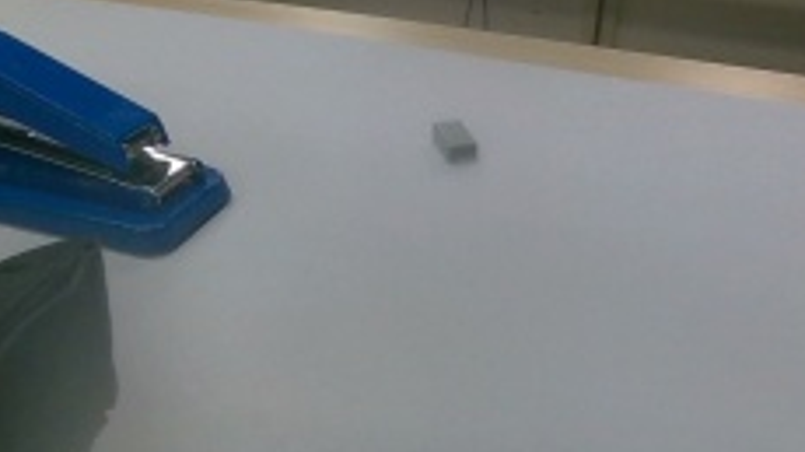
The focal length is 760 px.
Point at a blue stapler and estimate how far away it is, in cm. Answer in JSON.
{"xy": [40, 152], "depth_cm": 27.6}
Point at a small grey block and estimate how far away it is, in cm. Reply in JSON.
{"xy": [456, 145], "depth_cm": 31.9}
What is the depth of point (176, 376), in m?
0.214
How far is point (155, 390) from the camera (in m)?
0.209
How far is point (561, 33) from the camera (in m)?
1.519
